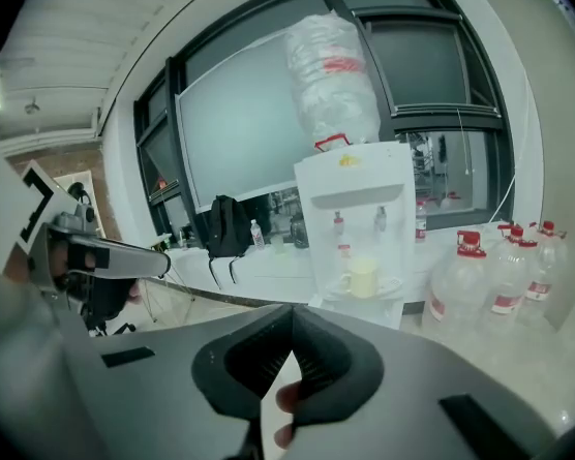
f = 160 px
How far from the camera would you say point x=433, y=183 is?
78.4 centimeters
What's the distance to point x=190, y=180 from the camera position?
134.9 centimeters
Is point x=205, y=200 less than 200 centimeters from the camera?
Yes
